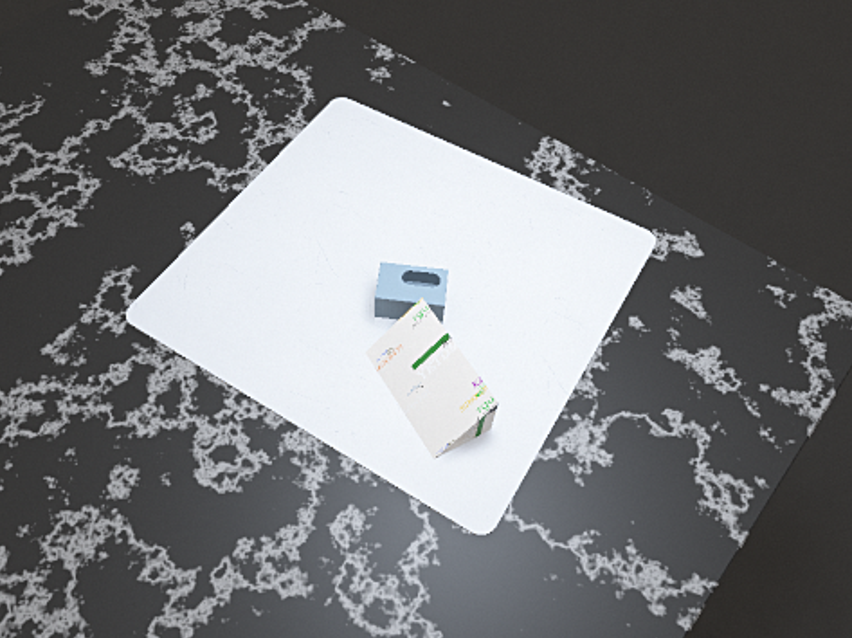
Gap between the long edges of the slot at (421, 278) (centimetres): 1.9
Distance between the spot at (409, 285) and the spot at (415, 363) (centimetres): 8.9
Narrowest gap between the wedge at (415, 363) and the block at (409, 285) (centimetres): 0.6
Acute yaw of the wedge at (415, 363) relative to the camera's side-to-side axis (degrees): 59
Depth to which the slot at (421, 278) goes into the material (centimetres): 1.9
